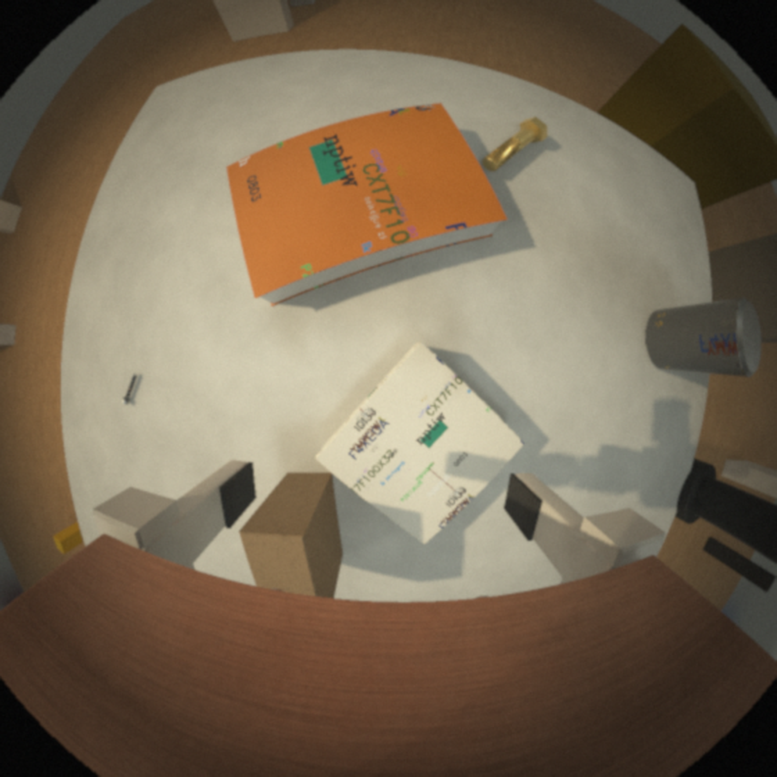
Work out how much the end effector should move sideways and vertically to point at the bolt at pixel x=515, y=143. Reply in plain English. 12.0 cm to the right and 25.0 cm up, then it's aligned.
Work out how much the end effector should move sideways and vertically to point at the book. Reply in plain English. 1.8 cm to the left and 16.4 cm up, then it's aligned.
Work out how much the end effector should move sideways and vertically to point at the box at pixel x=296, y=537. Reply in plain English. 4.5 cm to the left and 4.3 cm down, then it's aligned.
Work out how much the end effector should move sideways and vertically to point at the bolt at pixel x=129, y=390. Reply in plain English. 25.3 cm to the left and 2.4 cm up, then it's aligned.
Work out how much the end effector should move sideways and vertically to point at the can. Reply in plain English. 26.8 cm to the right and 7.6 cm up, then it's aligned.
